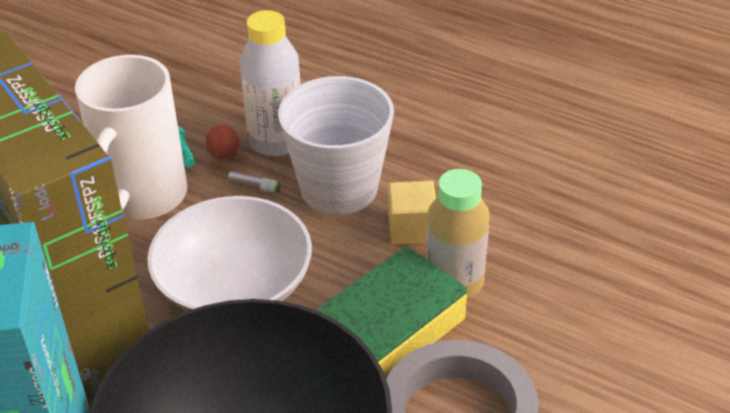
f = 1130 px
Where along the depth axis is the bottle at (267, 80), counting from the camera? About 36.3in
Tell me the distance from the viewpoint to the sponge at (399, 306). About 31.6in
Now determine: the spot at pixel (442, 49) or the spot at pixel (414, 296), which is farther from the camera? The spot at pixel (442, 49)
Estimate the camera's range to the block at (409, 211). About 34.3in
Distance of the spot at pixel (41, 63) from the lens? About 42.6in
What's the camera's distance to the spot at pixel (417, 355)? About 30.8in
